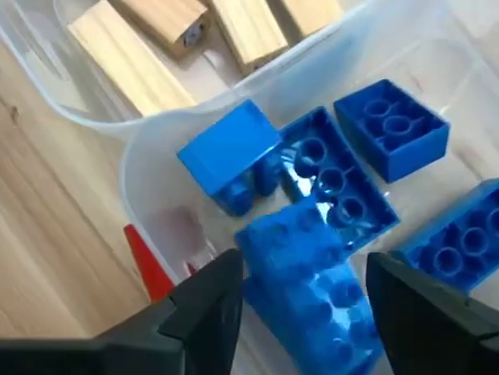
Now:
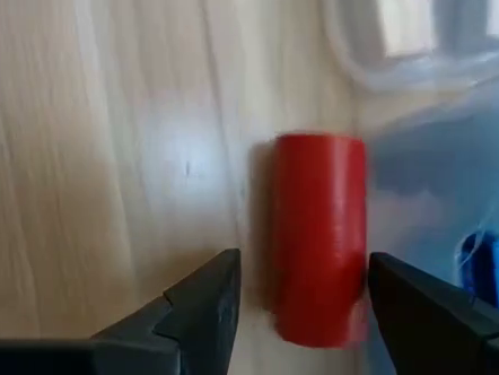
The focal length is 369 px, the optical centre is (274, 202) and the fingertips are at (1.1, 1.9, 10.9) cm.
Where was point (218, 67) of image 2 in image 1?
[82, 209]
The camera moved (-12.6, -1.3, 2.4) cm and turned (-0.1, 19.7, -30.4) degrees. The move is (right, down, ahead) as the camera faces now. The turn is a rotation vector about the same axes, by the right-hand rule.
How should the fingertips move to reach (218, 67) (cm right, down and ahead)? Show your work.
Match in image 1: (82, 209)
Lens distortion: small
With the camera's turn undone = (82, 209) rotated by (0.1, -19.7, 30.4) degrees = (-84, 44)
Parallax in x = -84 - 218 = -302 px
Pixels from centre = -84 - 274 = -358 px
Depth = (focal length * move right - pixels from centre * move ahead) / parallax = (369 * (-12.6) - (-358) * 2.4) / (-302) = (-4649.4 - (-859.2)) / (-302) = -3790.2 / (-302) = 12.6 cm
Right of the camera = (x - centre x) * depth / focal length = (218 - 274) * 12.6 / 369 = -1.9 cm
Down from the camera = (y - centre y) * depth / focal length = (67 - 202) * 12.6 / 369 = -4.6 cm
From the fingertips = (right, down, depth) - fingertips = (-1.9, -4.6, 12.6) - (1.1, 1.9, 10.9) = (-3.0, -6.5, 1.7) cm
Between the fingers? no
